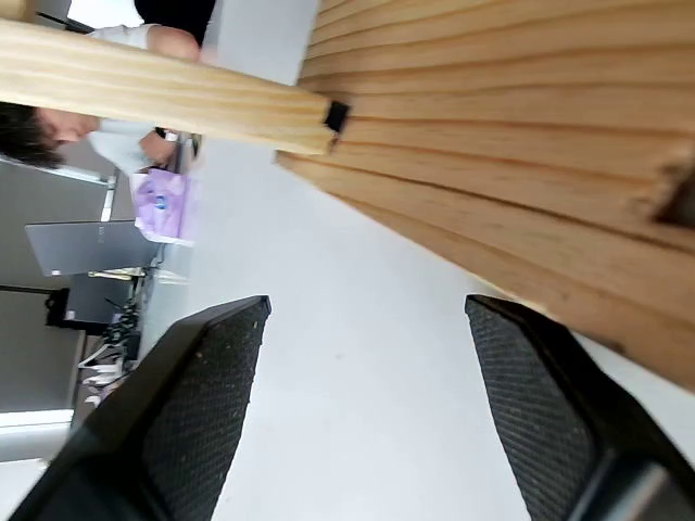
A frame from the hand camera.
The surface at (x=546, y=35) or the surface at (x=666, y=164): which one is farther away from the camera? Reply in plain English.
The surface at (x=546, y=35) is more distant.
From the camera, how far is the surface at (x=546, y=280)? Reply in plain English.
7.4cm, roughly.
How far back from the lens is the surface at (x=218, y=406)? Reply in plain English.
Roughly 7.0cm from the viewpoint.
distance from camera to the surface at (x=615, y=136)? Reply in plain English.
6.8cm from the camera.
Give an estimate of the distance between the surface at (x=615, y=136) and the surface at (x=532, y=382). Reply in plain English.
My estimate is 5.3cm.
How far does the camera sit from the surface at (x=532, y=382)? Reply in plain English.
The camera is 6.3cm from the surface at (x=532, y=382).
